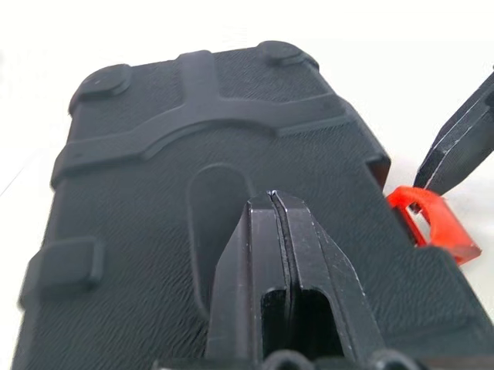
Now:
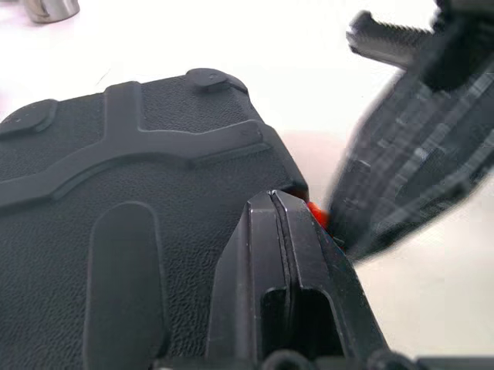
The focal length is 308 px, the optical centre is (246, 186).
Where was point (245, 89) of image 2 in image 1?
[317, 64]
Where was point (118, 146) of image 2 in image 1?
[203, 110]
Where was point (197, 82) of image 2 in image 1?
[271, 55]
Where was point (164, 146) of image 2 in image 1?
[248, 113]
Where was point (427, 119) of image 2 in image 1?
out of view
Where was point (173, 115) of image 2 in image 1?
[249, 85]
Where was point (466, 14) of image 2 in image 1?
out of view
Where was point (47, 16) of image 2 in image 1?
out of view
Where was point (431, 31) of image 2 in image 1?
out of view
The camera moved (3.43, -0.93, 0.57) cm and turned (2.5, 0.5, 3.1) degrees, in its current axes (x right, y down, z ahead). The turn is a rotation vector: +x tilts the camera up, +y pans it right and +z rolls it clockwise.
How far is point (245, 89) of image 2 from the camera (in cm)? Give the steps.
Same point in image 1: (317, 64)
Lens distortion: small
Corrected for the turn = (317, 64) rotated by (-2.5, -0.5, -3.1) degrees = (307, 76)
Shift in x = 307 - 245 = 62 px
Pixels from centre = 307 - 246 = 61 px
Depth = (focal length * move right - pixels from centre * move ahead) / shift = (308 * 3.43 - 61 * 0.57) / 62 = (1056.44 - 34.77) / 62 = 1021.67 / 62 = 16.5 cm
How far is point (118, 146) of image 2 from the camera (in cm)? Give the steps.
Same point in image 1: (203, 110)
Lens distortion: small
Corrected for the turn = (203, 110) rotated by (-2.5, -0.5, -3.1) degrees = (197, 126)
Shift in x = 197 - 118 = 79 px
Pixels from centre = 197 - 246 = -49 px
Depth = (focal length * move right - pixels from centre * move ahead) / shift = (308 * 3.43 - (-49) * 0.57) / 79 = (1056.44 - (-27.93)) / 79 = 1084.37 / 79 = 13.7 cm
